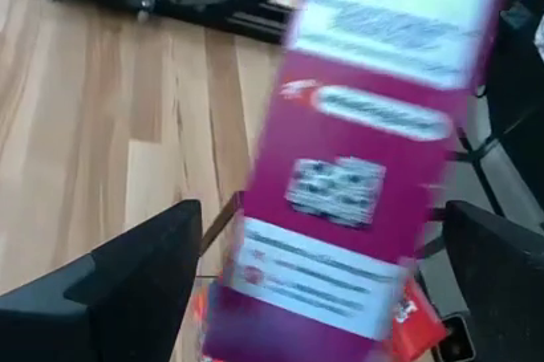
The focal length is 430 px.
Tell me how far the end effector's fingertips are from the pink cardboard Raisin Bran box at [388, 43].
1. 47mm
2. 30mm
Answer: 1. 47mm
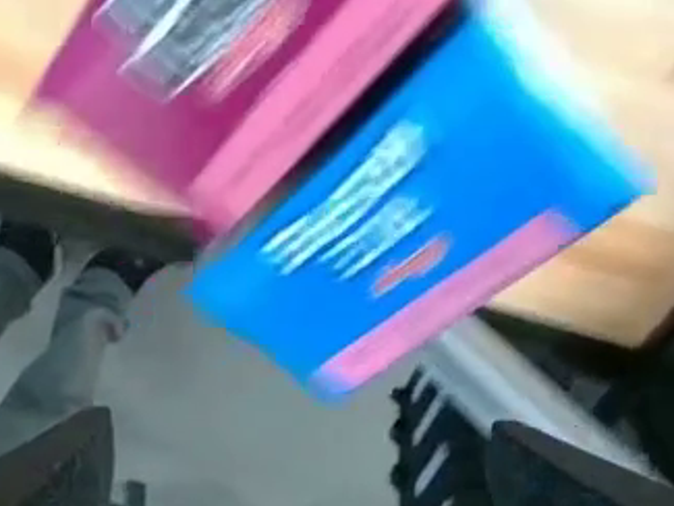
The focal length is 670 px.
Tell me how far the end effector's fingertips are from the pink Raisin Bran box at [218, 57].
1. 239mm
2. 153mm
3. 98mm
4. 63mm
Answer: 4. 63mm
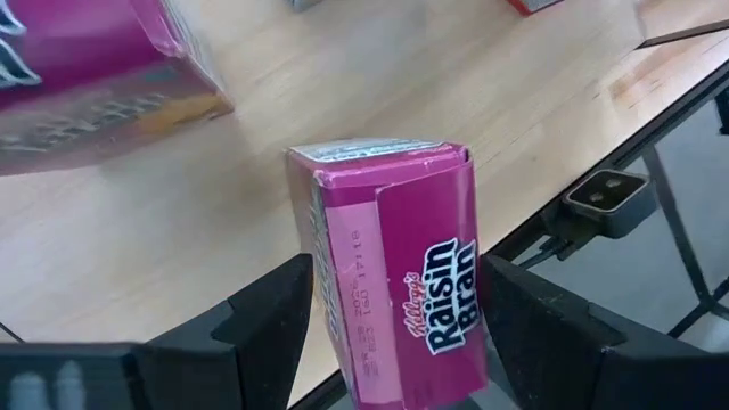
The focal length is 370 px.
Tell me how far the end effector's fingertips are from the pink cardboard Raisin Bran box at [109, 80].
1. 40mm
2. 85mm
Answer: 2. 85mm
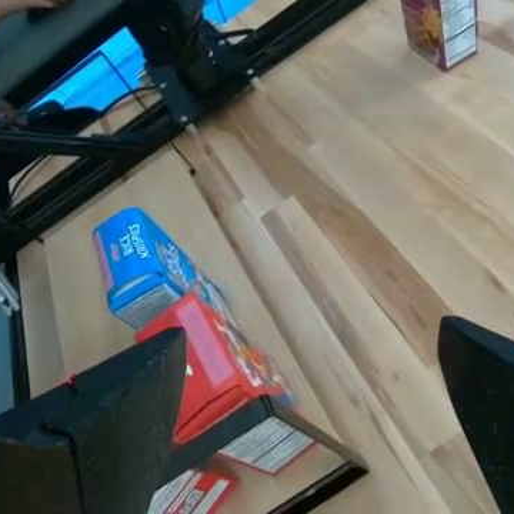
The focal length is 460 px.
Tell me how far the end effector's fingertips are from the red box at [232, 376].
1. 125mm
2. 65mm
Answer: 1. 125mm
